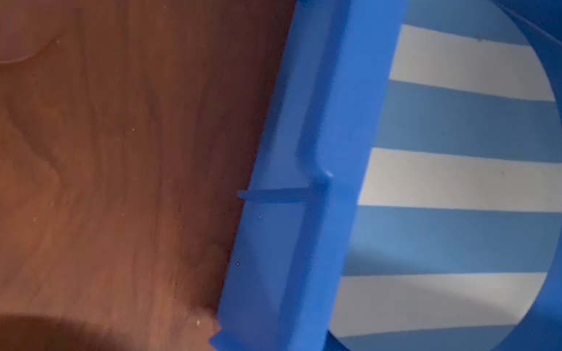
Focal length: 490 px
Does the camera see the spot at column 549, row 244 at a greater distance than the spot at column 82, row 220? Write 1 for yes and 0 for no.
1
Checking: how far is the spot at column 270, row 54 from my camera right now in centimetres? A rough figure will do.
26 centimeters.
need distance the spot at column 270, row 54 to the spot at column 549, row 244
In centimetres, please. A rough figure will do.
21 centimeters.
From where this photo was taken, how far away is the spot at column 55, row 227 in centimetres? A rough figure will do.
20 centimeters.
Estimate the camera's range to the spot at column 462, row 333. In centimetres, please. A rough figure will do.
29 centimeters.
